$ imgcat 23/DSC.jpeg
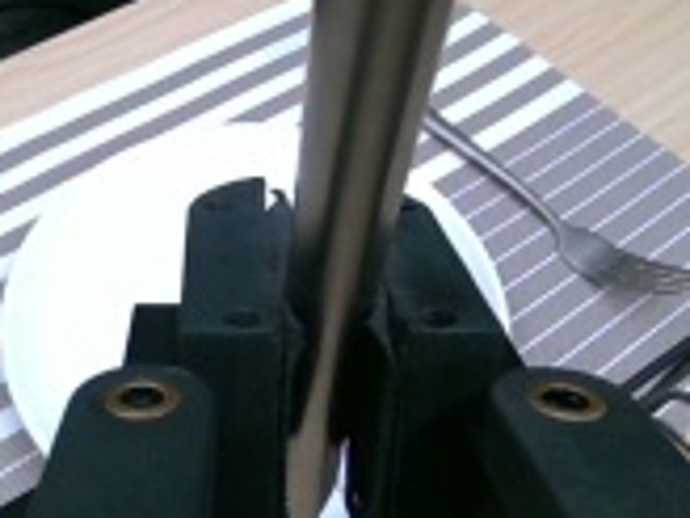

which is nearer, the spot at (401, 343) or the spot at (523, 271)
The spot at (401, 343), by the look of it.
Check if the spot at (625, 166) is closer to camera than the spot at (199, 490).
no
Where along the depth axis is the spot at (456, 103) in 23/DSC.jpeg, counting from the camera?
The depth is 0.474m.
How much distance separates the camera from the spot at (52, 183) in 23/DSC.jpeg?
It's roughly 0.416m from the lens.
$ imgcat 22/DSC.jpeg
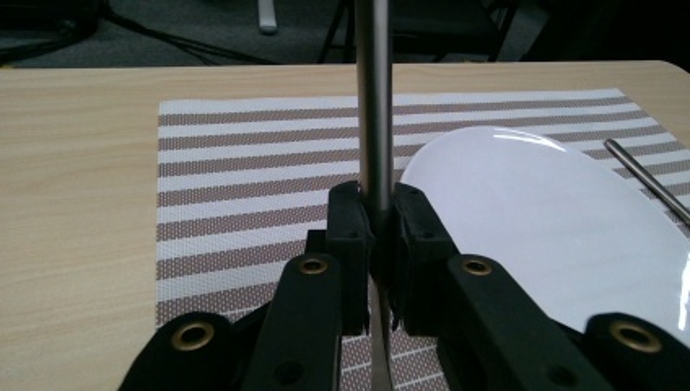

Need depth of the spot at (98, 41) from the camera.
About 1.316m.
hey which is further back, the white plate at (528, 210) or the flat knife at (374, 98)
My answer is the white plate.
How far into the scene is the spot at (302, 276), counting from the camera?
Somewhere near 0.068m.
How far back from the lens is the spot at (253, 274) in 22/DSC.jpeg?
I'd estimate 0.187m.
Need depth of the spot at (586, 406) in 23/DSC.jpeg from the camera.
Approximately 0.077m.
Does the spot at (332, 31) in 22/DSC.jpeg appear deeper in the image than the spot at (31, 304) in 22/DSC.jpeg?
yes
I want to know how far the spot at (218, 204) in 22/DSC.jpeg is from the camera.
I'd say 0.210m.
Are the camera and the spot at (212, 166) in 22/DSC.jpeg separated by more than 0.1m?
yes
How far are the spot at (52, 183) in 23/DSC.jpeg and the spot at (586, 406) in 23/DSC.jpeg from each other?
Just about 0.377m.
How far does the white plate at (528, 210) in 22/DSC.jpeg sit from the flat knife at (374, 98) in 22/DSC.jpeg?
They're about 0.198m apart.
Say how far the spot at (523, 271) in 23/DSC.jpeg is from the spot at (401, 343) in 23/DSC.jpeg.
Somewhere around 0.338m.
